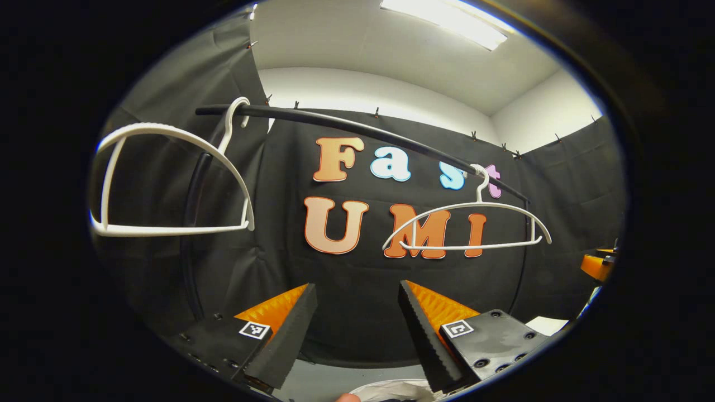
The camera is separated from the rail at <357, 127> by 24 cm.
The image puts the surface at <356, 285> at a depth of 83 cm.
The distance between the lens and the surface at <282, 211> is 91 cm.
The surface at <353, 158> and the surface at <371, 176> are 15 cm apart.
